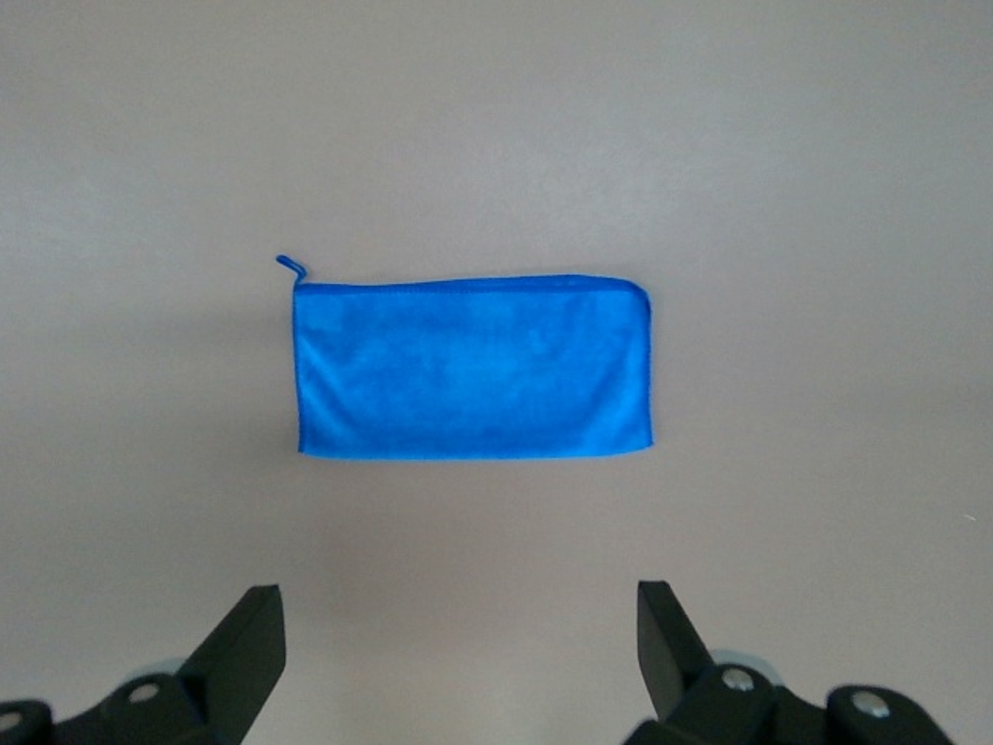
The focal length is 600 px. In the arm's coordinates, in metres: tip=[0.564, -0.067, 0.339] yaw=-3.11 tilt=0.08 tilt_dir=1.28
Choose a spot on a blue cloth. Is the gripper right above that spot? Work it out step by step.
Blue cloth: pixel (515, 365)
Where the gripper would land: (493, 367)
Error right in the image ~ 0.019 m
Error up in the image ~ 0.001 m
Image right, in the arm's axes = (cos(yaw), sin(yaw)) = (cos(-3.11), sin(-3.11)) = (-1.000, -0.032)
Image up, in the arm's axes = (-sin(yaw), cos(yaw)) = (0.032, -1.000)
Move = error right * image right + error up * image up = 0.019 * (-1.000, -0.032) + 0.001 * (0.032, -1.000) = (-0.019, -0.002) m
New position = tip + move = (0.564, -0.067) + (-0.019, -0.002) = (0.545, -0.069) m
Length of the move = sqrt((-0.019)**2 + (-0.002)**2) = 0.019 m
Lined up (within 0.02 m)? 0.019 < 0.02, so yes
